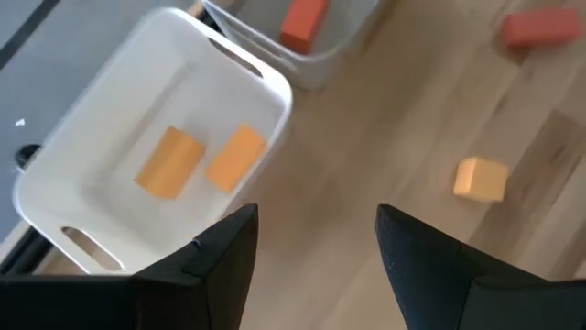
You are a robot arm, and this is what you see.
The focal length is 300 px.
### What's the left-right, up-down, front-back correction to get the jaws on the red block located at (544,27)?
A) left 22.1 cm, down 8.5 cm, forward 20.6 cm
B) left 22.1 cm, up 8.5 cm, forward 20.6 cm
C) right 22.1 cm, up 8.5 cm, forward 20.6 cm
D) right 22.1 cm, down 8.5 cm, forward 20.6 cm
C

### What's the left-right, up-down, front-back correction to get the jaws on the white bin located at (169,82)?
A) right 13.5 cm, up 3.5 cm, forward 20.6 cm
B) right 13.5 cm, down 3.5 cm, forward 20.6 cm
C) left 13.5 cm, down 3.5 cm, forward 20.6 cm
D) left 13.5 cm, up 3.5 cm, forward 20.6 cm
D

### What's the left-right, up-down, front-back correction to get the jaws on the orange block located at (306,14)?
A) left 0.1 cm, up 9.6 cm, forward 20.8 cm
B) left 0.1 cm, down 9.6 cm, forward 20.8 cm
A

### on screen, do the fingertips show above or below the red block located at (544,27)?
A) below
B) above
A

